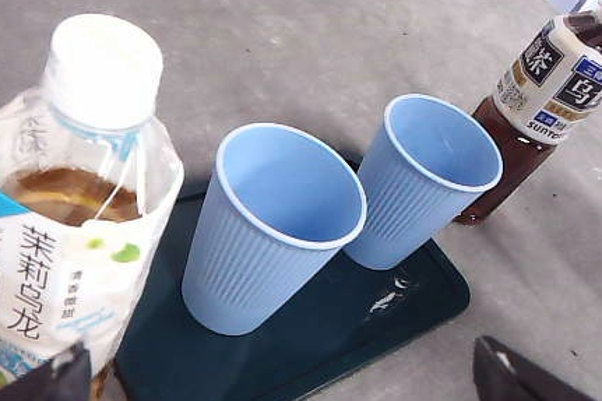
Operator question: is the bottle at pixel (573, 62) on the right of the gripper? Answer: Yes
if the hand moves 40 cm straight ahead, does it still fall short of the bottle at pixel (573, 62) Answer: No
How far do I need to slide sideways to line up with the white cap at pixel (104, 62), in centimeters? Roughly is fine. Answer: 5 cm to the left or so.
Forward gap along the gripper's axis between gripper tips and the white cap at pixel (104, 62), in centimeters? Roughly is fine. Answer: Estimated 7 cm.
